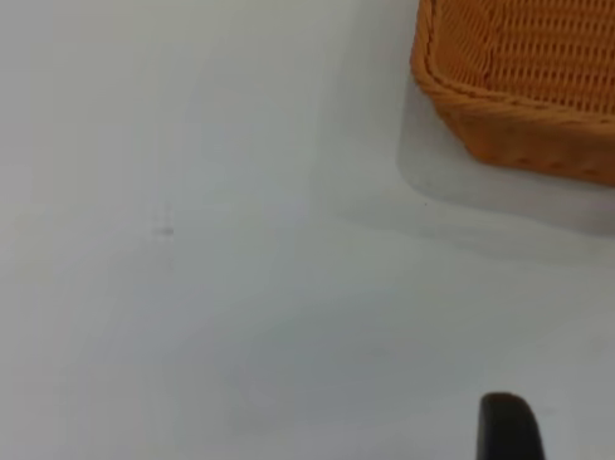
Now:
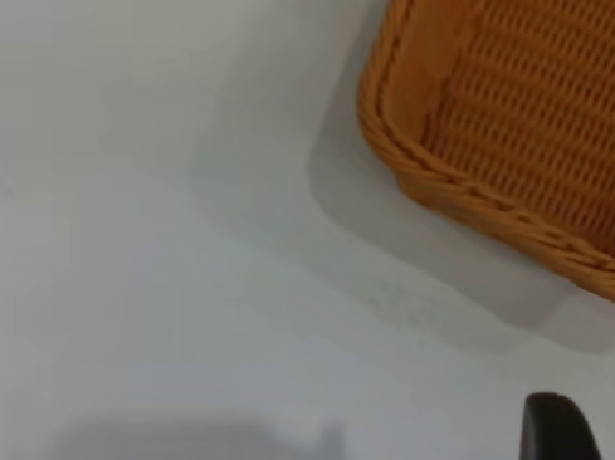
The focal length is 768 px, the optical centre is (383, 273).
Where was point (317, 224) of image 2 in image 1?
[415, 201]
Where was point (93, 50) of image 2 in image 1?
[226, 129]
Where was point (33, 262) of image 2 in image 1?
[214, 274]
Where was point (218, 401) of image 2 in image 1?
[371, 342]
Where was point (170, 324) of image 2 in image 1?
[322, 295]
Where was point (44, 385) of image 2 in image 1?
[240, 356]
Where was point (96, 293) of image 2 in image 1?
[263, 286]
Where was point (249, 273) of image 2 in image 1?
[372, 246]
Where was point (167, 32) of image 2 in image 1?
[274, 103]
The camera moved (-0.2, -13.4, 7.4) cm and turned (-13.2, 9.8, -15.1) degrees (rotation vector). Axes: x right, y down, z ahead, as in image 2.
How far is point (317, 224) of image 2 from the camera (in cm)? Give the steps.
Match in image 1: (415, 201)
Lens distortion: small
Without the rotation = (415, 201) rotated by (13.2, -9.8, 15.1) degrees = (325, 10)
Parallax in y = 10 - 224 = -214 px
Pixels from centre = 10 - 273 = -263 px
Depth = (focal length · move down - pixels from centre · move ahead) / parallax = (768 · (-13.4) - (-263) · 7.4) / (-214) = (-10291.2 - (-1946.2)) / (-214) = -8345 / (-214) = 39.0 cm
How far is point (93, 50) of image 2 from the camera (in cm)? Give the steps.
Match in image 1: (226, 129)
Lens distortion: small
Without the rotation = (226, 129) rotated by (13.2, -9.8, 15.1) degrees = (139, -138)
Parallax in y = -138 - 50 = -188 px
Pixels from centre = -138 - 273 = -411 px
Depth = (focal length · move down - pixels from centre · move ahead) / parallax = (768 · (-13.4) - (-411) · 7.4) / (-188) = (-10291.2 - (-3041.4)) / (-188) = -7249.8 / (-188) = 38.6 cm
